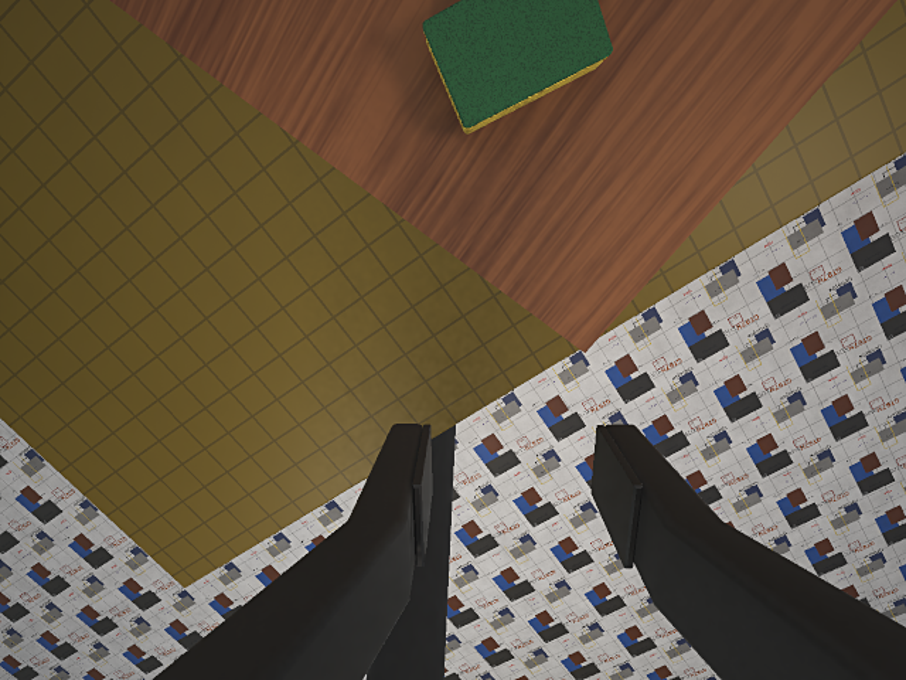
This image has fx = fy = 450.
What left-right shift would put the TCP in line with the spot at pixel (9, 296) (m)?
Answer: 0.352 metres left, approximately.
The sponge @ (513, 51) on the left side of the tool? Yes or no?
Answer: no
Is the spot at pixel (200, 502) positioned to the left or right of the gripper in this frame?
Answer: I'd say left.
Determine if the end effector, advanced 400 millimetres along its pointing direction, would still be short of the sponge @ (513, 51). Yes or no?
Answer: no
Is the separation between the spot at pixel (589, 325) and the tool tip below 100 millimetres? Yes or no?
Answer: no
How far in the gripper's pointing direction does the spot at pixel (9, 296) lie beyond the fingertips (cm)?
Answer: That'd be 24.1 centimetres.
